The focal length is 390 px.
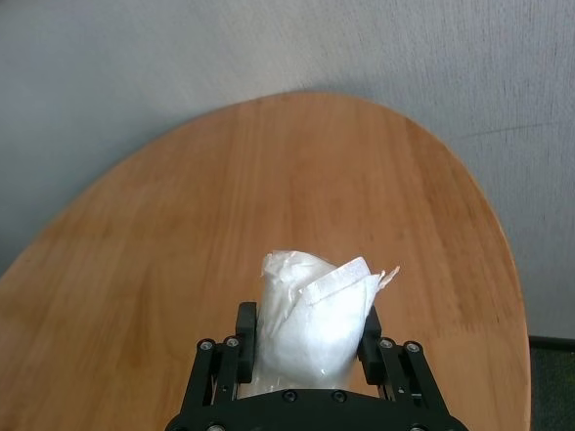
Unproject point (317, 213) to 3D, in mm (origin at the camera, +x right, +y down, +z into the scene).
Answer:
(25, -2, 327)

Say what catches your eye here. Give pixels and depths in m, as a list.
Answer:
- round wooden desk (164, 243): 0.395 m
- white sandbag (312, 323): 0.135 m

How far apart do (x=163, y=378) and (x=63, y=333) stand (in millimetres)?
156

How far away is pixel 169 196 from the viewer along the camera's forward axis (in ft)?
1.47

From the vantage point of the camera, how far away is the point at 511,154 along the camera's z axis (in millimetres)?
466

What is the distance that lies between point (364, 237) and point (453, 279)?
71 millimetres

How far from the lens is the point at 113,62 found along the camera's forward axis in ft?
1.70

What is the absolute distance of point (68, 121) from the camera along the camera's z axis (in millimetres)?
655

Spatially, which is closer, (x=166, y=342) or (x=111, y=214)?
(x=166, y=342)

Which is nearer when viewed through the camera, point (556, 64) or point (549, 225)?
point (556, 64)

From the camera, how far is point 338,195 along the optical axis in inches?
12.96

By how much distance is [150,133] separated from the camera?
0.62 meters

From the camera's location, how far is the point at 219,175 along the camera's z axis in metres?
0.43

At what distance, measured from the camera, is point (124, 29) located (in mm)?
470

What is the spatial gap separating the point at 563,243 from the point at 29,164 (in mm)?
1003

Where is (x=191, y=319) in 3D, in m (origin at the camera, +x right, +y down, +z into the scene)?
(-0.079, 0.085, 0.316)

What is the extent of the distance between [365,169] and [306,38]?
0.591 ft
